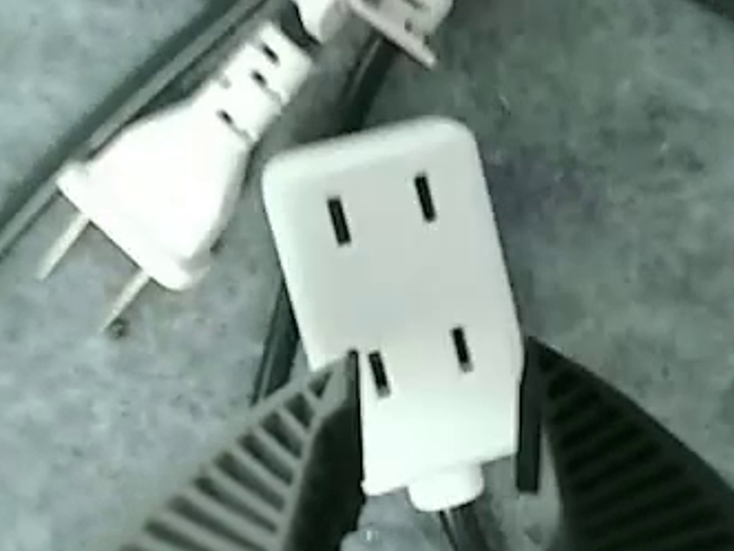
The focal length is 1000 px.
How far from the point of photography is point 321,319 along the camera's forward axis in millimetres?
142

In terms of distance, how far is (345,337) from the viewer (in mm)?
142

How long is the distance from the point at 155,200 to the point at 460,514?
0.068 metres

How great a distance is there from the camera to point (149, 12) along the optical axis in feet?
0.509

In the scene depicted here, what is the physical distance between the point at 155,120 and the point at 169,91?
11mm

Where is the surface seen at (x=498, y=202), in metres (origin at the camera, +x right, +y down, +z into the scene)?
(0.021, -0.011, 0.155)

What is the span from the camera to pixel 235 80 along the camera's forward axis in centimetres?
14.5

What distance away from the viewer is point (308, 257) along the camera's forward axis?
5.56 inches

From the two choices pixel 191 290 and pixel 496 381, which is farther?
pixel 191 290

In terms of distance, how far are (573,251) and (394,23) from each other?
0.046 m

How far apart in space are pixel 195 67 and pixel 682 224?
0.080 m

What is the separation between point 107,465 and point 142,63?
0.211 ft

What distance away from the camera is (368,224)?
14.0cm

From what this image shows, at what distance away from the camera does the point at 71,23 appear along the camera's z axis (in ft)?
0.514

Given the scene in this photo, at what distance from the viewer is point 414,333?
142 mm

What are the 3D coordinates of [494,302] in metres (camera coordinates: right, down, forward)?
(0.018, 0.004, 0.140)

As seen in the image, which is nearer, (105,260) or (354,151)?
(354,151)

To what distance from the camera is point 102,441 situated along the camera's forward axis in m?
0.168

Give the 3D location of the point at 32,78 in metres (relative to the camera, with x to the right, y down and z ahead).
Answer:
(-0.051, -0.030, 0.159)

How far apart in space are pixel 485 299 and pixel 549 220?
2.2 centimetres

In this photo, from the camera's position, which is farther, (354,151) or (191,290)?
(191,290)
